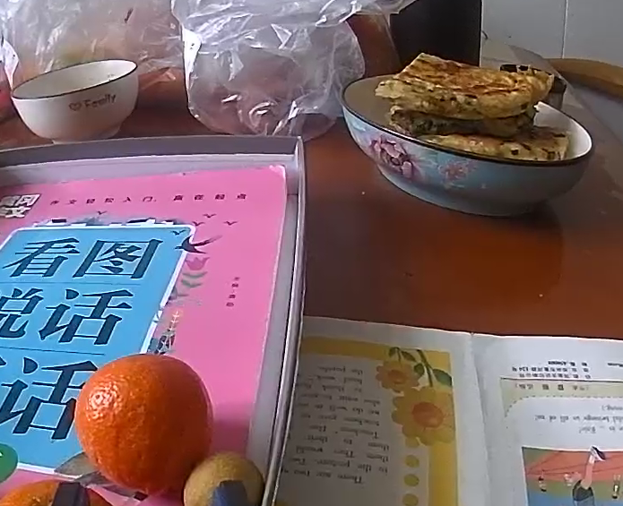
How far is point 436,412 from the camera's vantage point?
8.19 inches

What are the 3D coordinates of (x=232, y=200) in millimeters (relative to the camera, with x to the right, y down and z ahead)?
(-46, -31, 324)

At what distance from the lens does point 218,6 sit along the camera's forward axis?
398 millimetres

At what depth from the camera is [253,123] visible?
0.433m

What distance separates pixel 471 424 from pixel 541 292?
11.3 centimetres

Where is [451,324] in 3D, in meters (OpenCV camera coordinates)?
(0.067, 0.031, 0.255)

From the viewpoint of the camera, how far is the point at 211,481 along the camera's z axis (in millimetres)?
138

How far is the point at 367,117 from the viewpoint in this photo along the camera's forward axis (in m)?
0.381

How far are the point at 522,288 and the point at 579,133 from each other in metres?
0.169

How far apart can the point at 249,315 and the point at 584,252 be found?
8.95 inches

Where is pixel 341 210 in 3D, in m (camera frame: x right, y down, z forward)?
(0.019, -0.026, 0.342)

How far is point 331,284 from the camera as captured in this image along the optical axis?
0.906 ft

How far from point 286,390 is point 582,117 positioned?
581mm

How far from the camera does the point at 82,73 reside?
1.597ft

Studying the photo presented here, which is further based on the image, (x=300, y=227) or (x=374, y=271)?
(x=374, y=271)

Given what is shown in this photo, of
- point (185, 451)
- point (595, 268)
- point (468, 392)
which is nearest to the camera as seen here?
point (185, 451)

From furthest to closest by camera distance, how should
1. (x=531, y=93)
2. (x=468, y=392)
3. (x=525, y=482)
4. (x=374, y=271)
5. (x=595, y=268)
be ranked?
(x=531, y=93) → (x=595, y=268) → (x=374, y=271) → (x=468, y=392) → (x=525, y=482)

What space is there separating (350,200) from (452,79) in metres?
0.118

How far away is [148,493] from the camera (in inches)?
5.72

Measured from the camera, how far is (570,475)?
0.606 ft

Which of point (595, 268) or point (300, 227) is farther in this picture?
point (595, 268)

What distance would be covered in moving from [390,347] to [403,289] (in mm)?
46
